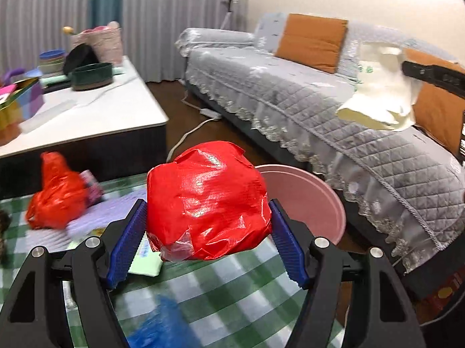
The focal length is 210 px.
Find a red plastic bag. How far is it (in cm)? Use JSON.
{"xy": [207, 200], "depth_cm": 10.2}
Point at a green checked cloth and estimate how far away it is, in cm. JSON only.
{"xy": [240, 303], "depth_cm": 18.2}
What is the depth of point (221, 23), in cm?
203.6
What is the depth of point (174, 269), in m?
0.217
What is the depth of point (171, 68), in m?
2.090
